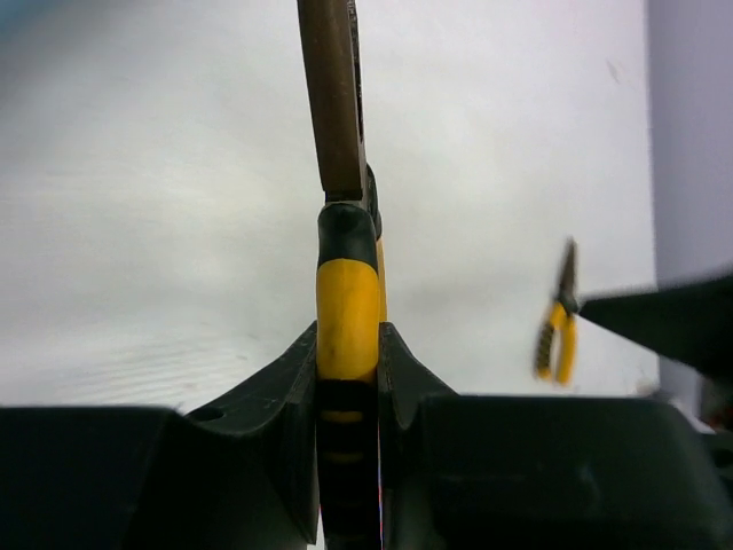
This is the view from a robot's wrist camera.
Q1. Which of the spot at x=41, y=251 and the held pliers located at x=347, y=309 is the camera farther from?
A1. The spot at x=41, y=251

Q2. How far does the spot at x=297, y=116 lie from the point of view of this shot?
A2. Around 32.2 centimetres

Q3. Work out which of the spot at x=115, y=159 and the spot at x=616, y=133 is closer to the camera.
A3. The spot at x=115, y=159

